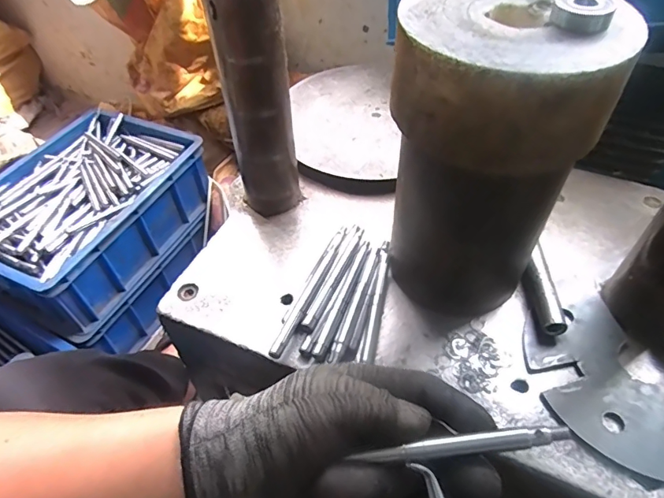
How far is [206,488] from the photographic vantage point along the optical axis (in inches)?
10.43

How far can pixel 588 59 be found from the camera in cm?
25.4

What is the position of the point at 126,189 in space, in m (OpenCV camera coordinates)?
(-0.377, -0.109, 0.851)

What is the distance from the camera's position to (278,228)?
53.0cm

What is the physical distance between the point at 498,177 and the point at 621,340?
23.3cm

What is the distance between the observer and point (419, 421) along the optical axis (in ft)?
0.874

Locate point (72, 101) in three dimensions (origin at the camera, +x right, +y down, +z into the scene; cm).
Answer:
(-88.4, -50.4, 158.3)

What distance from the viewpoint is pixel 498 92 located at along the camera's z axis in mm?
256

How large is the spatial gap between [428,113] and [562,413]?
0.268 metres

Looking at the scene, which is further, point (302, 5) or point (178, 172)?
point (302, 5)

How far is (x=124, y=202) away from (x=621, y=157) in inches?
31.81

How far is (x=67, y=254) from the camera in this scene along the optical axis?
75.8cm

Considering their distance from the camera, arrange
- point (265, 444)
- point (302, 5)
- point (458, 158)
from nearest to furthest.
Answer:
point (265, 444) → point (458, 158) → point (302, 5)

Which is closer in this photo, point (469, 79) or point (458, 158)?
point (469, 79)

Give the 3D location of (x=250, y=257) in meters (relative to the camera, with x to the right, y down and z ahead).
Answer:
(-0.087, 0.009, 0.499)

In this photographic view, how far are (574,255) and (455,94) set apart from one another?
0.303m

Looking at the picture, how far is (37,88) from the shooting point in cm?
155.4

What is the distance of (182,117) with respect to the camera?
110.5cm

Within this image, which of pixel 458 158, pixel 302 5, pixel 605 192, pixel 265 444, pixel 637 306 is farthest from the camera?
pixel 302 5

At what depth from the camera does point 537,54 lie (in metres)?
0.259

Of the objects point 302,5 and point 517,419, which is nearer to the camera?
point 517,419

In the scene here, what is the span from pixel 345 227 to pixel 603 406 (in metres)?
0.291

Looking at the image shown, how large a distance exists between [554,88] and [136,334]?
907mm
